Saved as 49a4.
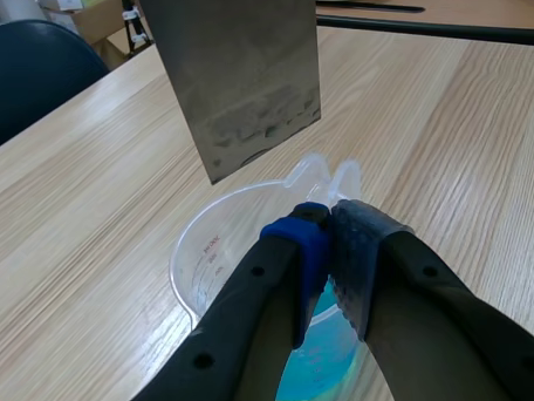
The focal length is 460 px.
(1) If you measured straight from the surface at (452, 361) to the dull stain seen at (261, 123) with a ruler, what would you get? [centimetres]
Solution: about 9.3 cm
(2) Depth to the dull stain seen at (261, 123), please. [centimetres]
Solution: about 14.5 cm
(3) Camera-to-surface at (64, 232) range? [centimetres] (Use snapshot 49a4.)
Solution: about 38.0 cm
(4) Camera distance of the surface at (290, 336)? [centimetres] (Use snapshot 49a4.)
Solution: about 10.4 cm
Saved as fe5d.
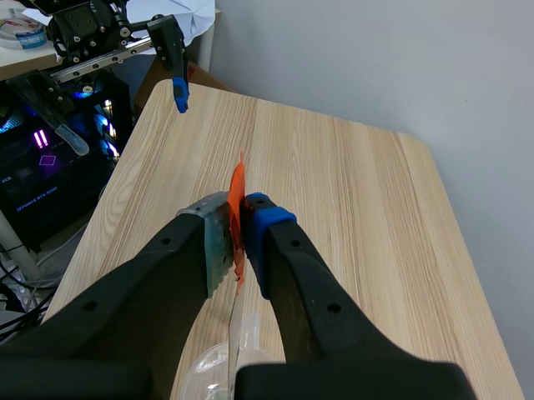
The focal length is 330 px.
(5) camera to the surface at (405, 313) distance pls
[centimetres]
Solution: about 46.0 cm
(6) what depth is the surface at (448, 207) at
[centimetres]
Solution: about 61.9 cm
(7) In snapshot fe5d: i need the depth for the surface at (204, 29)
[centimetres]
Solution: about 74.6 cm
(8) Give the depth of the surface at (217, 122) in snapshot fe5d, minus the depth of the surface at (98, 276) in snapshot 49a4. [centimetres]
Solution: 27.5 cm
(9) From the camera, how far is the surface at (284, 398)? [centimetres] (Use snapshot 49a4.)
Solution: about 23.8 cm
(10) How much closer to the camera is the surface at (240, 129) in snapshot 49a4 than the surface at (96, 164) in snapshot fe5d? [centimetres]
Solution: 100.8 cm
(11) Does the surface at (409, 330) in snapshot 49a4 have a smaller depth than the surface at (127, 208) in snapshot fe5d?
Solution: yes
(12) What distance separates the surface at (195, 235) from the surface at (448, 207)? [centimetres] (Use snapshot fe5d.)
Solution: about 63.6 cm
